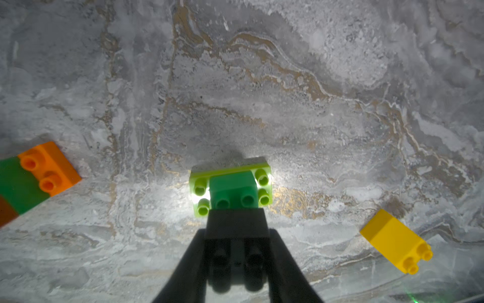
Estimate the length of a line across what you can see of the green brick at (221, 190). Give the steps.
Physical span ~ 6.2 cm
Edges: (191, 195), (271, 184)
Span in pixels = sqrt((271 - 191)**2 + (195 - 184)**2) = 81 px
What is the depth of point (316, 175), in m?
0.145
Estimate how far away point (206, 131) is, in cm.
12.5
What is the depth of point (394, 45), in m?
0.124
